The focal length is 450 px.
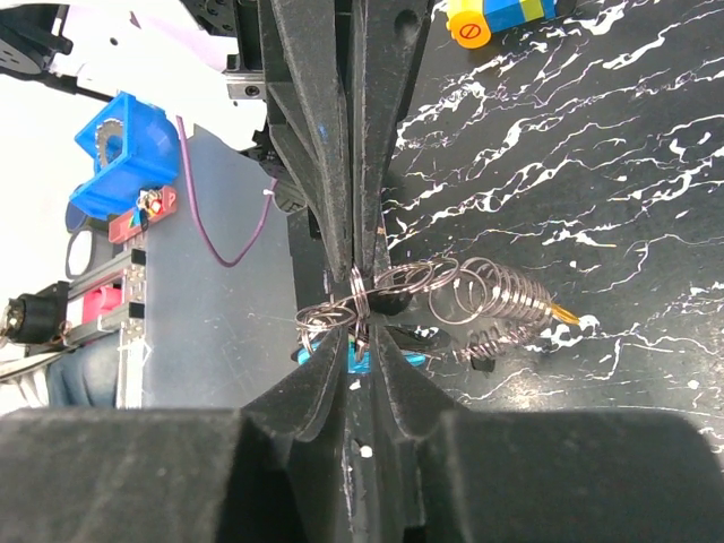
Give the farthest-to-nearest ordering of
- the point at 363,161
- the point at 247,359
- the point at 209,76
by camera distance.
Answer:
the point at 247,359 → the point at 209,76 → the point at 363,161

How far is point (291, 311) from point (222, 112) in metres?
0.275

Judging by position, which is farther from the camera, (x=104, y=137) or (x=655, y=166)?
(x=104, y=137)

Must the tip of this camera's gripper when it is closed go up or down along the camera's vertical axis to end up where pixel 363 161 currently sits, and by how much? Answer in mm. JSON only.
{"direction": "up", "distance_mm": 56}

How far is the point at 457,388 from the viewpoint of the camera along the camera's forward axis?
46.3 cm

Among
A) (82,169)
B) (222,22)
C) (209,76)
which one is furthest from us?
(82,169)

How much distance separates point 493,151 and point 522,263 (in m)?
0.133

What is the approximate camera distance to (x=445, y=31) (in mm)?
561

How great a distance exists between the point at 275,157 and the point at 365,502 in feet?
1.337

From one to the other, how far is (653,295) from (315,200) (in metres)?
0.344

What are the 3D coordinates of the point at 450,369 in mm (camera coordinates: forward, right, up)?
(471, 94, -99)

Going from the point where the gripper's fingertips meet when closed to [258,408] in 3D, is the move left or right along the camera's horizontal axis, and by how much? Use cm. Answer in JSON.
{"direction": "left", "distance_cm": 1.7}

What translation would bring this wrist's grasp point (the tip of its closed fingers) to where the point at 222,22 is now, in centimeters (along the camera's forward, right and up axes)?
(10.3, -7.9, 16.5)

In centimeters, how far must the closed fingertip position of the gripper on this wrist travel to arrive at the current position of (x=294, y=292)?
48.3

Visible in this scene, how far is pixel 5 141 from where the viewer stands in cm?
206.1

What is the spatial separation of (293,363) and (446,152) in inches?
13.22

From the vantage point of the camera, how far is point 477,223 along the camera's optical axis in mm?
486

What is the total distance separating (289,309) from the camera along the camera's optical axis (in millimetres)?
623

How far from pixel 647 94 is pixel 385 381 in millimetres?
457

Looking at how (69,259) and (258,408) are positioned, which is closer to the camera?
(258,408)

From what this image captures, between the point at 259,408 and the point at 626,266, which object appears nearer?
the point at 259,408

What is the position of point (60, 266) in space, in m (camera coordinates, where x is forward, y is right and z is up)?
(2.219, -1.527, 0.048)

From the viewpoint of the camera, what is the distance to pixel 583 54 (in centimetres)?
45.5

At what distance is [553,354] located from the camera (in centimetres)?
41.7

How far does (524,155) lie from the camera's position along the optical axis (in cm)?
47.0

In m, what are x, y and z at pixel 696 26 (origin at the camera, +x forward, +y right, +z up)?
(0.401, 0.305, 0.228)

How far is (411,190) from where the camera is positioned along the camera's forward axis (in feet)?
1.785
